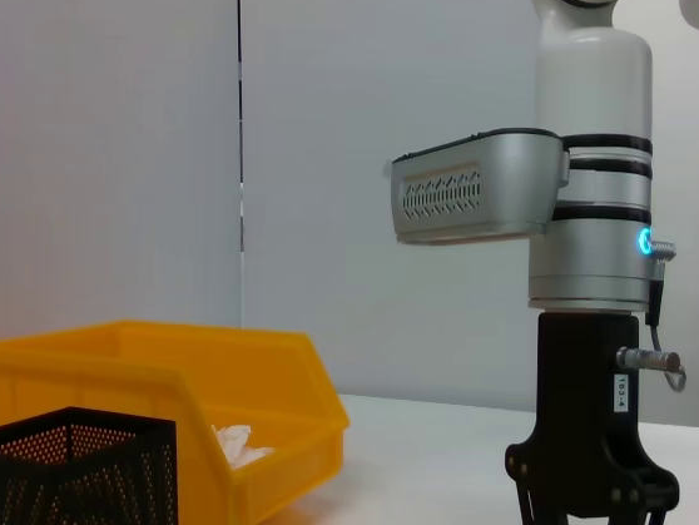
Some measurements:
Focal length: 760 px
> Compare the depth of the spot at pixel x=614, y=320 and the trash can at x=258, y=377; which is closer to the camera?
Between the spot at pixel x=614, y=320 and the trash can at x=258, y=377, the lens is nearest to the spot at pixel x=614, y=320.
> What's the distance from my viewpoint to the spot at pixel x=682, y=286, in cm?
From the viewpoint of this photo, the spot at pixel x=682, y=286 is 228.3 cm away.
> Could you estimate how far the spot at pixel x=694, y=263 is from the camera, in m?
The distance from the camera to the spot at pixel x=694, y=263 is 2.271 m.
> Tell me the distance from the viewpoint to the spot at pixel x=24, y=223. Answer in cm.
The spot at pixel x=24, y=223 has a depth from the camera of 61.6 cm.
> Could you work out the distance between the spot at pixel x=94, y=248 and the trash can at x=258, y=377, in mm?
The segment joining the spot at pixel x=94, y=248 and the trash can at x=258, y=377 has a length of 235 mm.
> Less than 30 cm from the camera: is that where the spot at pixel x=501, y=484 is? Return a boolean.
False
